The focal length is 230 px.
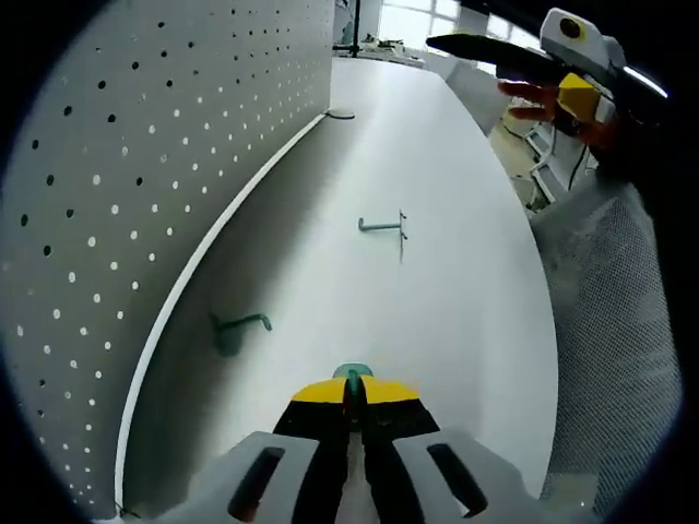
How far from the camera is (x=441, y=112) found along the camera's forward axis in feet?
1.53

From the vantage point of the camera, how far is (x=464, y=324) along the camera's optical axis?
0.559ft

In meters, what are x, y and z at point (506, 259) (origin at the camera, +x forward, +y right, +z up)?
(0.212, 0.170, 0.011)

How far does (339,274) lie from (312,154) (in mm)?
193

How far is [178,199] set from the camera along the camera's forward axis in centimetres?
13.9

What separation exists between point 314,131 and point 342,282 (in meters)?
0.28

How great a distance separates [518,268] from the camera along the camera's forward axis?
0.21 metres

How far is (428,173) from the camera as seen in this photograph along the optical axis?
0.28 m

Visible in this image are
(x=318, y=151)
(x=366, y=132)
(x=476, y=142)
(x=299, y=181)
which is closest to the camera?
(x=299, y=181)

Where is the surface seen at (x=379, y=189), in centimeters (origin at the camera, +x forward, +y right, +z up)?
(25.2, 3.2, 9.1)

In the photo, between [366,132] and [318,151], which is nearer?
[318,151]

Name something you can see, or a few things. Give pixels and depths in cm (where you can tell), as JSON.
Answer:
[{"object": "white perforated pegboard panel", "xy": [131, 164]}, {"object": "white tabletop", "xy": [458, 273], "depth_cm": 19.8}]

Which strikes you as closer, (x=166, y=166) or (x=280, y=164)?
(x=166, y=166)

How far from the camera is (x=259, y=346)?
0.15 meters

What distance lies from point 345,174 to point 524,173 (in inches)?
105.00

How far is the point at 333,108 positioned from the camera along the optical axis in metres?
0.40

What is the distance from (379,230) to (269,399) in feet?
0.56

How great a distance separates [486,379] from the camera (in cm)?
14.5
